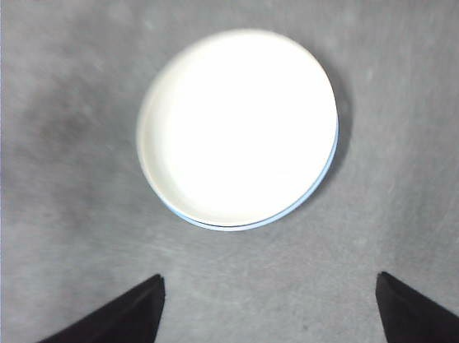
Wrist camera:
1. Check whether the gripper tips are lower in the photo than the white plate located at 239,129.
Yes.
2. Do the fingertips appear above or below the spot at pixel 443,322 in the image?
In the image, the fingertips are above the spot at pixel 443,322.
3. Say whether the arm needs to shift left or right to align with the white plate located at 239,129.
Left, as far as I can tell.
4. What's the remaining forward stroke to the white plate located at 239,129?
Approx. 28.7 cm.
